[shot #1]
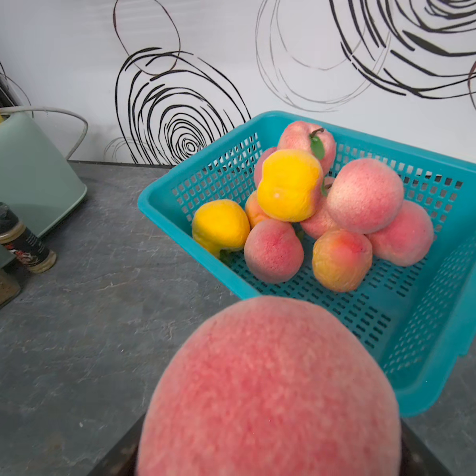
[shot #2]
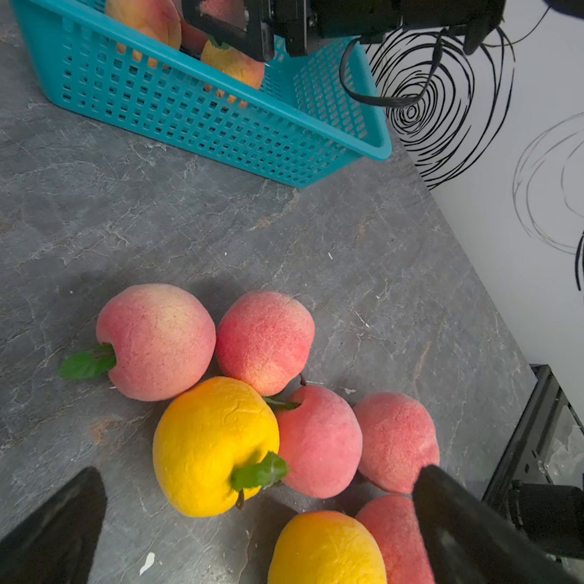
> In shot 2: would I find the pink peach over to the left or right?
Left.
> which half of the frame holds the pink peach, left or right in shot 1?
Right.
